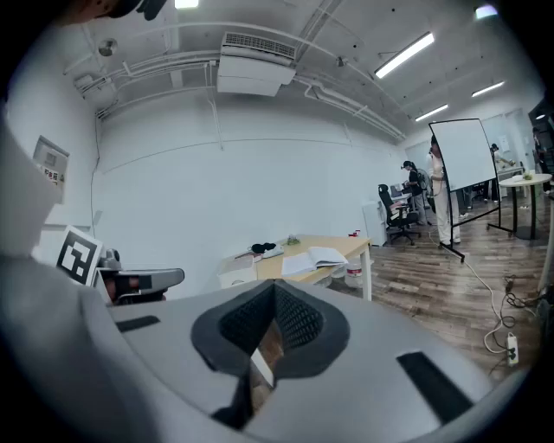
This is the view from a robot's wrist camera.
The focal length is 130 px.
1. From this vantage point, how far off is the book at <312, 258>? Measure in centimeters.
approx. 70.6 centimeters
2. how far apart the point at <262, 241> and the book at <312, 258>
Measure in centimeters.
approx. 92.5 centimeters
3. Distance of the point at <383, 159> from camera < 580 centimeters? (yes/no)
yes
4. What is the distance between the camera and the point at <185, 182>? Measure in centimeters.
approx. 125.7 centimeters
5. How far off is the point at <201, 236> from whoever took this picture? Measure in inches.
approx. 50.5 inches
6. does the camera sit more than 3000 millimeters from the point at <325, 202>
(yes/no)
no
